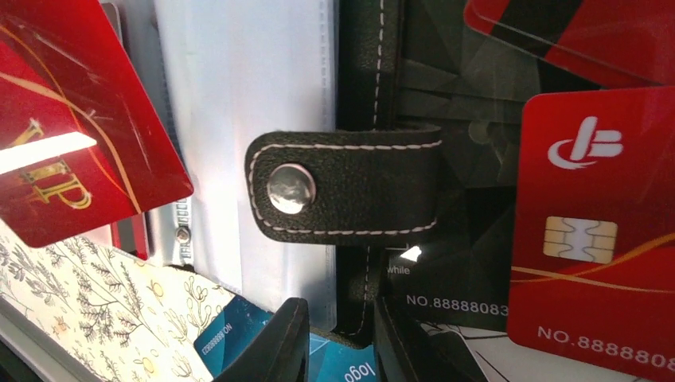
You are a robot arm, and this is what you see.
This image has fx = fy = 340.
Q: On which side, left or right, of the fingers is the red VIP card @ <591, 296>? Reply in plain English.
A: The red VIP card @ <591, 296> is positioned to the gripper's right.
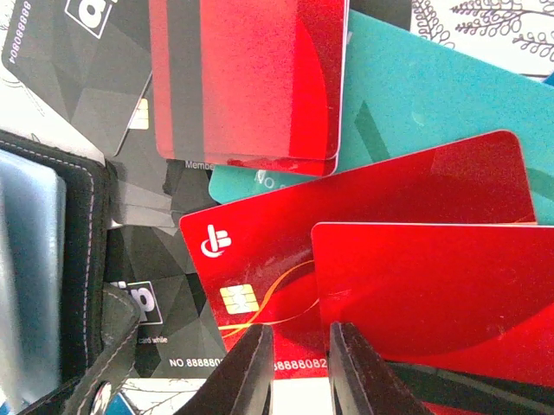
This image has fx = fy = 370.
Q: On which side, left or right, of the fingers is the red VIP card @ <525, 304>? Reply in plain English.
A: The red VIP card @ <525, 304> is positioned to the gripper's right.
